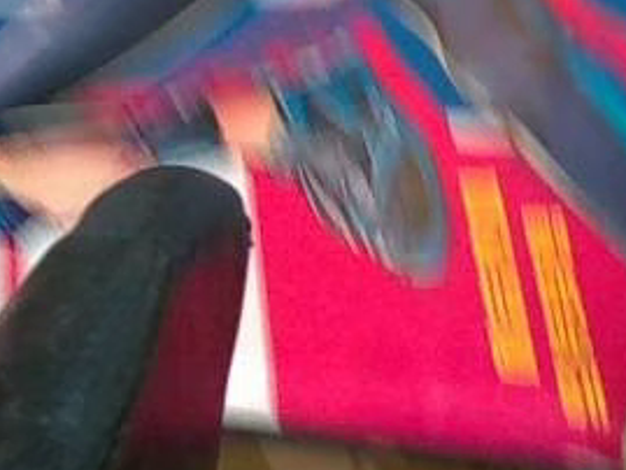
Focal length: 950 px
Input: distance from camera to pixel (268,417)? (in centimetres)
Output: 14.1 centimetres
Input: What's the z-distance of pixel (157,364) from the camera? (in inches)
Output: 2.6 inches
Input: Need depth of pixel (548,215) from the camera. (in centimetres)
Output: 13.3 centimetres
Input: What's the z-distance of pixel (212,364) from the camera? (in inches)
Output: 3.3 inches
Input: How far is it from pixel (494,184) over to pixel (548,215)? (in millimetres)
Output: 10 millimetres
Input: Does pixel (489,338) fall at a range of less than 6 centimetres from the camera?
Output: no
